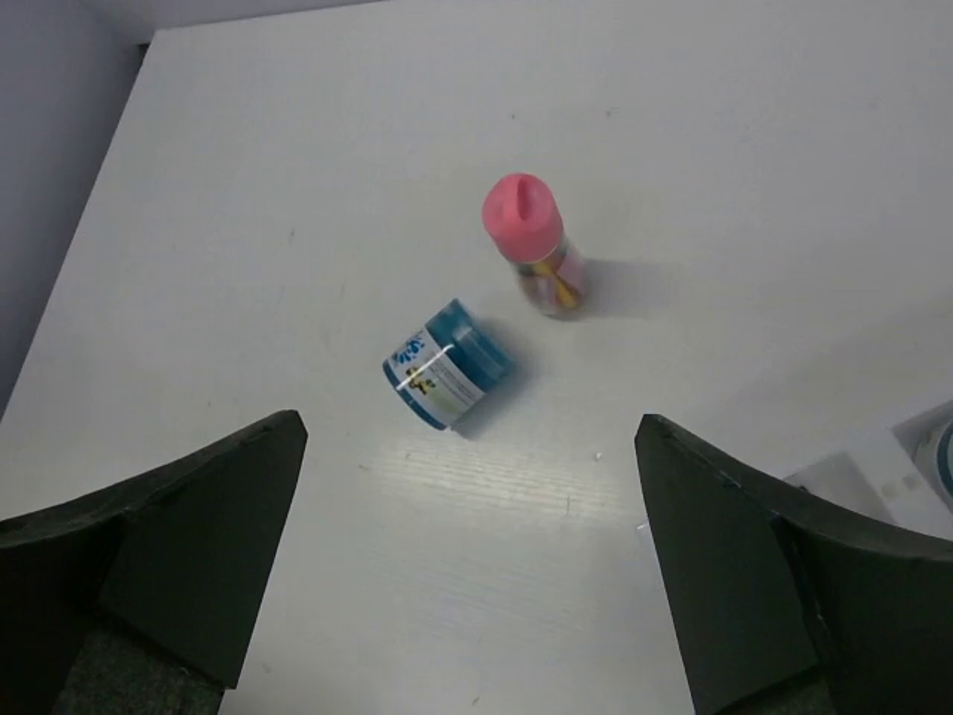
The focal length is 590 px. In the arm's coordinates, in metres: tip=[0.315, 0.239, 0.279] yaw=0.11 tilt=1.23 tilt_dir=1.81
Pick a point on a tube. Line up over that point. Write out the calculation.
Tube: at (536, 256)
Spot straight below the gripper: (622, 507)
Gap right in the picture ≈ -0.024 m
Gap up in the picture ≈ 0.135 m
Picture right, in the arm's axes = (cos(yaw), sin(yaw)) = (cos(0.11), sin(0.11)) = (0.994, 0.110)
Picture up, in the arm's axes = (-sin(yaw), cos(yaw)) = (-0.110, 0.994)
Move = gap right × picture right + gap up × picture up = -0.024 × (0.994, 0.110) + 0.135 × (-0.110, 0.994) = (-0.039, 0.132) m
New position = tip + move = (0.315, 0.239) + (-0.039, 0.132) = (0.276, 0.371) m
Distance to move = √((-0.039)² + 0.132²) = 0.138 m
Already lined up (within 0.02 m)? 0.138 ≥ 0.02, so no
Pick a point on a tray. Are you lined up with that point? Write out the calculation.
Tray: at (877, 465)
Spot straight below the gripper: (622, 507)
Gap right in the picture ≈ 0.132 m
Gap up in the picture ≈ 0.010 m
Picture right, in the arm's axes = (cos(yaw), sin(yaw)) = (cos(0.11), sin(0.11)) = (0.994, 0.110)
Picture up, in the arm's axes = (-sin(yaw), cos(yaw)) = (-0.110, 0.994)
Move = gap right × picture right + gap up × picture up = 0.132 × (0.994, 0.110) + 0.010 × (-0.110, 0.994) = (0.130, 0.024) m
New position = tip + move = (0.315, 0.239) + (0.130, 0.024) = (0.445, 0.263) m
Distance to move = √(0.130² + 0.024²) = 0.132 m
Lined up (within 0.02 m)? 0.132 ≥ 0.02, so no
